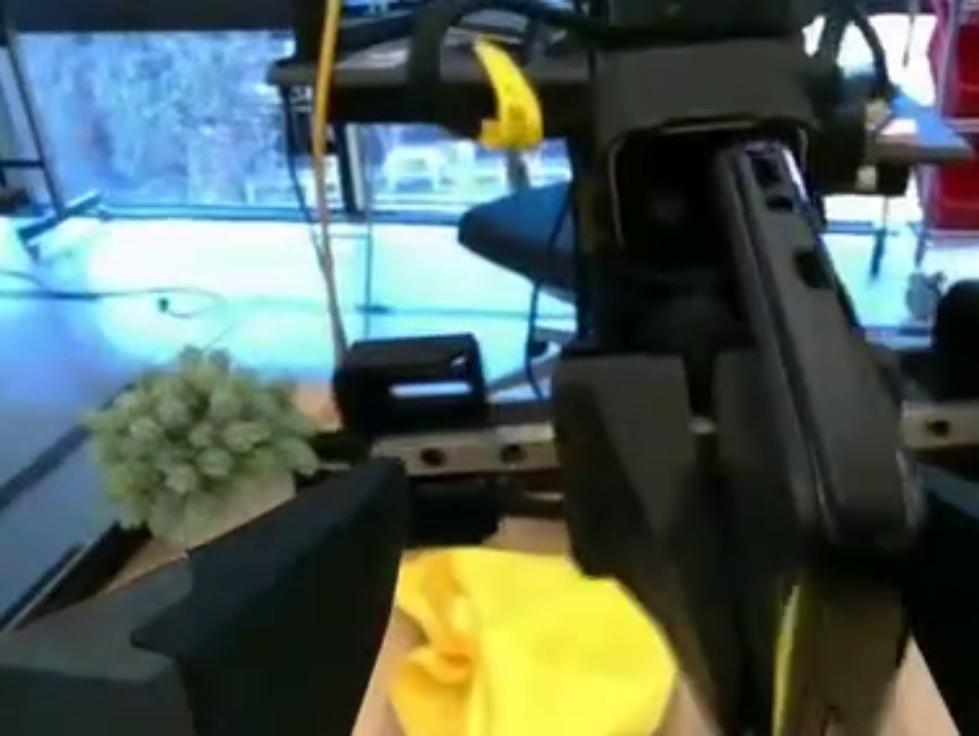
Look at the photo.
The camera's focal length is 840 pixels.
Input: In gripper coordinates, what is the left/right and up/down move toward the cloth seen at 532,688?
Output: 3.3 cm left and 27.4 cm down
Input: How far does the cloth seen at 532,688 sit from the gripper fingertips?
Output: approx. 39.0 cm
